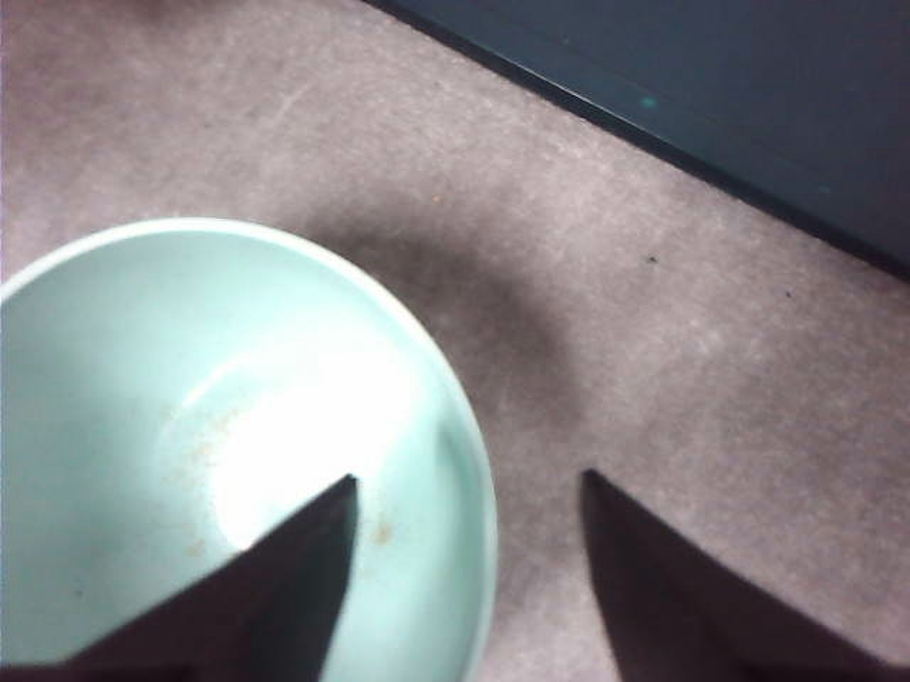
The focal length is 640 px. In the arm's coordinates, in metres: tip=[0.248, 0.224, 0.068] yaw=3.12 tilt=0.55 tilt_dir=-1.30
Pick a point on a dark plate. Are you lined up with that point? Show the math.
Dark plate: pixel (713, 85)
Where the gripper would land: (473, 491)
Gap right in the image ≈ 0.057 m
Gap up in the image ≈ 0.101 m
Image right, in the arm's axes = (cos(yaw), sin(yaw)) = (cos(3.12), sin(3.12)) = (-1.000, 0.022)
Image up, in the arm's axes = (-sin(yaw), cos(yaw)) = (-0.022, -1.000)
Move = gap right * image right + gap up * image up = 0.057 * (-1.000, 0.022) + 0.101 * (-0.022, -1.000) = (-0.059, -0.100) m
Goal = tip + move = (0.248, 0.224) + (-0.059, -0.100) = (0.189, 0.124) m
Distance to move = sqrt((-0.059)^2 + (-0.100)^2) = 0.116 m
Lined up (within 0.02 m)? 0.116 >= 0.02, so no
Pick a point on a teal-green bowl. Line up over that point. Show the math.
Teal-green bowl: pixel (171, 426)
Where the gripper would land: (473, 491)
Gap right in the image ≈ -0.085 m
Gap up in the image ≈ 0.012 m
Image right, in the arm's axes = (cos(yaw), sin(yaw)) = (cos(3.12), sin(3.12)) = (-1.000, 0.022)
Image up, in the arm's axes = (-sin(yaw), cos(yaw)) = (-0.022, -1.000)
Move = gap right * image right + gap up * image up = -0.085 * (-1.000, 0.022) + 0.012 * (-0.022, -1.000) = (0.085, -0.014) m
Goal = tip + move = (0.248, 0.224) + (0.085, -0.014) = (0.333, 0.210) m
Distance to move = sqrt(0.085^2 + (-0.014)^2) = 0.086 m
Already lined up (within 0.02 m)? 0.086 >= 0.02, so no
